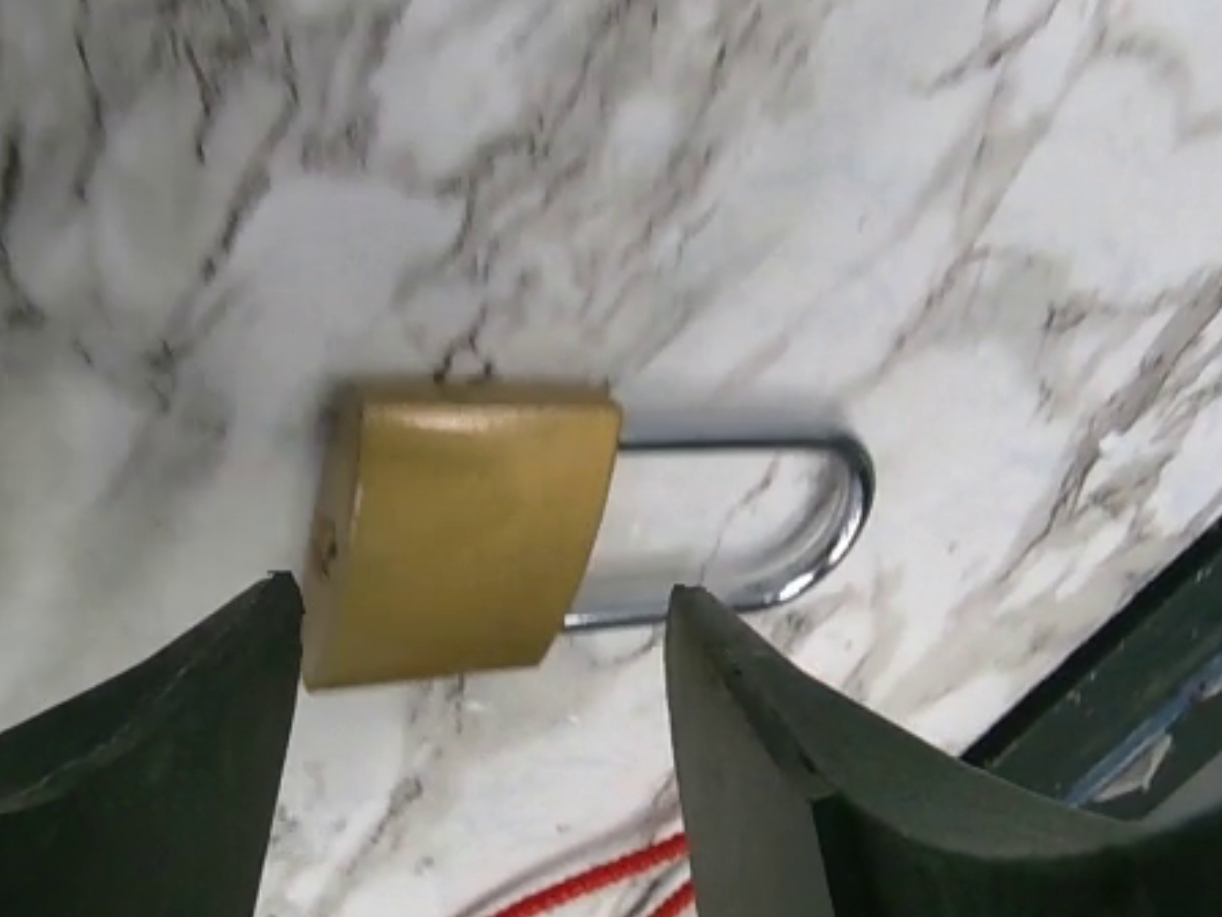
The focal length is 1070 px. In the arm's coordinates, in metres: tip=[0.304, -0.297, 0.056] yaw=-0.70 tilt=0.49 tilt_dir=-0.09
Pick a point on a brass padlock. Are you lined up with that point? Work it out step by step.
Brass padlock: pixel (462, 489)
Where the gripper would land: (429, 518)
Error right in the image ≈ 0.005 m
Error up in the image ≈ 0.004 m
Image right, in the arm's axes = (cos(yaw), sin(yaw)) = (cos(-0.70), sin(-0.70)) = (0.765, -0.644)
Image up, in the arm's axes = (-sin(yaw), cos(yaw)) = (0.644, 0.765)
Move = error right × image right + error up × image up = 0.005 × (0.765, -0.644) + 0.004 × (0.644, 0.765) = (0.006, 0.000) m
Target = tip + move = (0.304, -0.297) + (0.006, 0.000) = (0.310, -0.297) m
Distance to move = √(0.006² + 0.000²) = 0.006 m
Lined up (within 0.02 m)? 0.006 < 0.02, so yes
